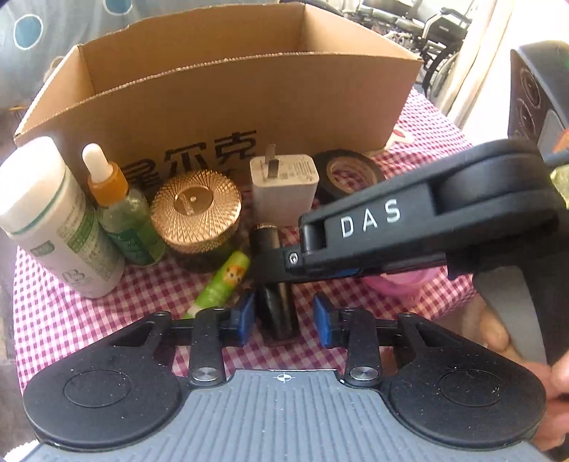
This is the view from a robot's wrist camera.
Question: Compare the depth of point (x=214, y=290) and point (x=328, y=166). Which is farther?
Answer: Point (x=328, y=166), by depth.

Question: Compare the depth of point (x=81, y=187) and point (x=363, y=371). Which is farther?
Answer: Point (x=81, y=187), it's more distant.

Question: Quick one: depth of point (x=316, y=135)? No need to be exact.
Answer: Depth: 19cm.

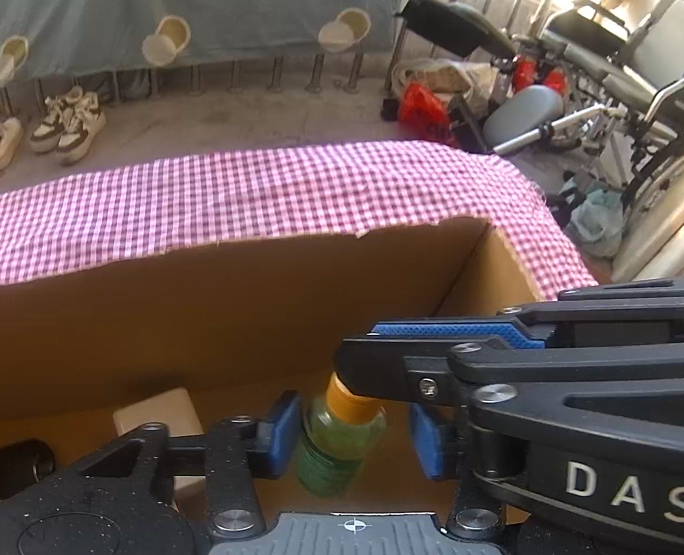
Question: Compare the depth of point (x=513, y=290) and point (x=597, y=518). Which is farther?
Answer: Point (x=513, y=290), by depth.

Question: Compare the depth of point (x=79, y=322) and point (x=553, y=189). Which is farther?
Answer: Point (x=553, y=189), it's more distant.

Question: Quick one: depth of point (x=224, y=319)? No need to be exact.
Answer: Depth: 17cm.

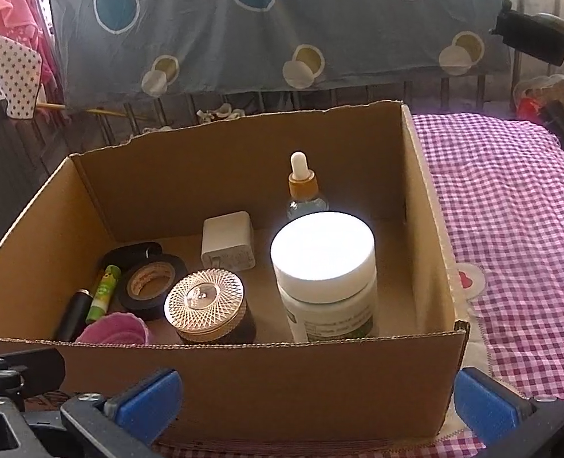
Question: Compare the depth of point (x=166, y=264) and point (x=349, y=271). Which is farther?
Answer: Point (x=166, y=264), by depth.

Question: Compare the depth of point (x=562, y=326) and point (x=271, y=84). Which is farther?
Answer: Point (x=271, y=84), it's more distant.

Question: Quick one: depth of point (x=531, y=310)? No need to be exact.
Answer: Depth: 26cm.

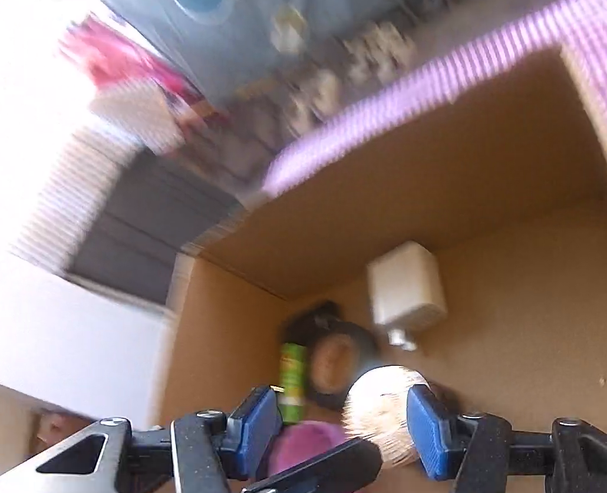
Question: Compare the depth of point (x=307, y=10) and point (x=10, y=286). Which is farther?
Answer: Point (x=307, y=10), by depth.

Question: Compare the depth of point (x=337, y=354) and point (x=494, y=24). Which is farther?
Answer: Point (x=494, y=24), it's more distant.

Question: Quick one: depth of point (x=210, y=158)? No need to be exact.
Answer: Depth: 175cm.

